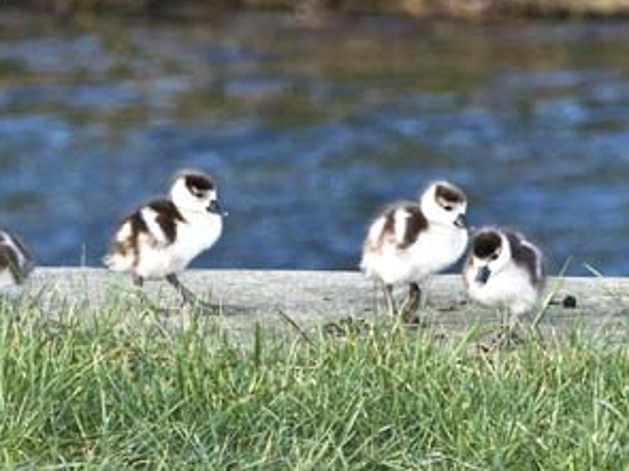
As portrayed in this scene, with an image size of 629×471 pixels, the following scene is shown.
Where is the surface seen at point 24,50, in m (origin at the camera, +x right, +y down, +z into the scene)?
(-2.01, -1.29, 41.66)

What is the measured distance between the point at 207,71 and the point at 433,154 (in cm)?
442

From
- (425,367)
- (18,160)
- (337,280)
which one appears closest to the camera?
(425,367)

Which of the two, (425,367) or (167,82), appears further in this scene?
(167,82)

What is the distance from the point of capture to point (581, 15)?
42.9m

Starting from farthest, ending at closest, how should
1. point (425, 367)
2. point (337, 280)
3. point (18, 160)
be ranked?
point (18, 160)
point (337, 280)
point (425, 367)

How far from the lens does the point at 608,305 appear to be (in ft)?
59.3

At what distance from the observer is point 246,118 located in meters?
38.1

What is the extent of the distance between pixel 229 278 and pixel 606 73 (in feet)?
69.4

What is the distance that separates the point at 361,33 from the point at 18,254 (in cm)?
2518

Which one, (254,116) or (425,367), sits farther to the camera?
(254,116)

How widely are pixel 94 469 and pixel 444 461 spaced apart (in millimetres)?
911

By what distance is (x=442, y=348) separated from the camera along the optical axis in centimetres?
1548

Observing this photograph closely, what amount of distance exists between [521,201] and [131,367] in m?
19.2

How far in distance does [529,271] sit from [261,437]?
255cm

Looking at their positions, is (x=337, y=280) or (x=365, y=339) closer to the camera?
(x=365, y=339)

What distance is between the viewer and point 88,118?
125 feet

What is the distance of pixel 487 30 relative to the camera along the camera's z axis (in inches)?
1663

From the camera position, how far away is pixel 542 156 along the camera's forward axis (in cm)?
3611

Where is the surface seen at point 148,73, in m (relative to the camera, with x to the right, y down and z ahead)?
(-1.11, -1.09, 40.16)

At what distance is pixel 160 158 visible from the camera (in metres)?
36.3

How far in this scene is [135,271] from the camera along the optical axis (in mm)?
17866

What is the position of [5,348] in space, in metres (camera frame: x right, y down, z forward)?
(-0.77, 0.28, 14.86)
